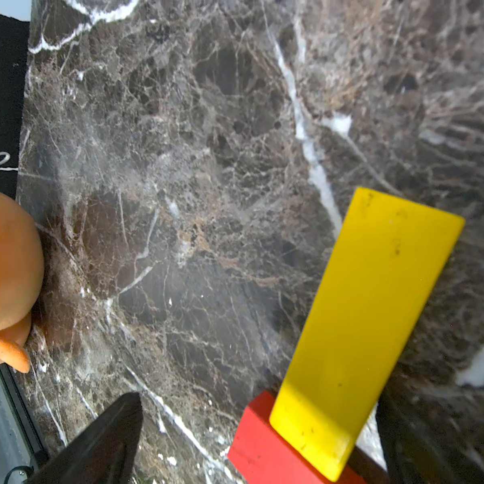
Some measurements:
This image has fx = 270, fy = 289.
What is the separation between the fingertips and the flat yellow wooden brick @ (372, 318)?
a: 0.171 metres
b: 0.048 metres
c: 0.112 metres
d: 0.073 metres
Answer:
b: 0.048 metres
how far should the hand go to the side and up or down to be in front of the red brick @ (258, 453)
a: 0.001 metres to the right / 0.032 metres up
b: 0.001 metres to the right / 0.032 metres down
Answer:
b: 0.001 metres to the right / 0.032 metres down
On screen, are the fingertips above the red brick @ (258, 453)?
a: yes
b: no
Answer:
a: yes
